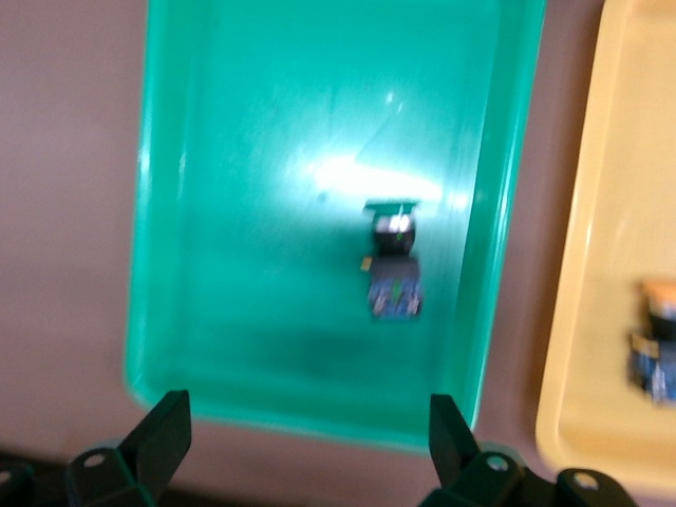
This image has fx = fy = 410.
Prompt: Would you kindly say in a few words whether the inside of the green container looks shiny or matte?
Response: Shiny, with bright glare

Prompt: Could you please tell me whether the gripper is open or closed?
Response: Open

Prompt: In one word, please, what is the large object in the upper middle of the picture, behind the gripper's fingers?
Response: Tray

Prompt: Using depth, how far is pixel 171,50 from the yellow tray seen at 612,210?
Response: 32.3 centimeters

